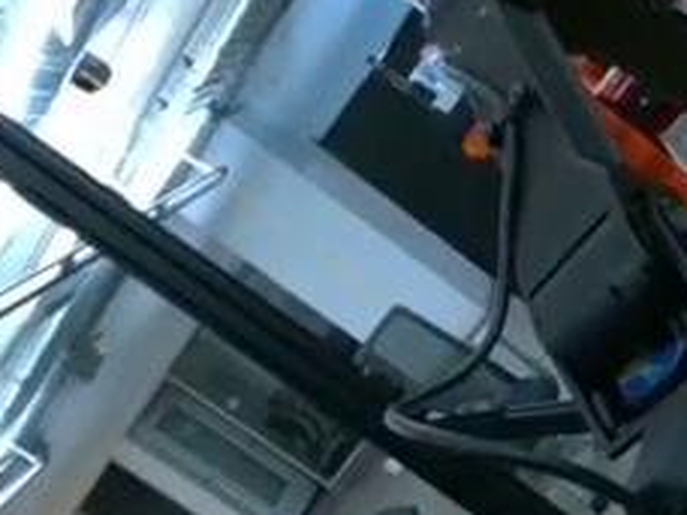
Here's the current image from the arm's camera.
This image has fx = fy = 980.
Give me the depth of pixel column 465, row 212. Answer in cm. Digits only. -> 479
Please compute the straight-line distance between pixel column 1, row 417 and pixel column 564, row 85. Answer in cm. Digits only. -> 530
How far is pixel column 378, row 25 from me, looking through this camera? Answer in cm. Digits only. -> 505
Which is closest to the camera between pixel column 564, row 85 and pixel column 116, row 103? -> pixel column 564, row 85
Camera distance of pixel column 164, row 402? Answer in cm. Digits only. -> 527
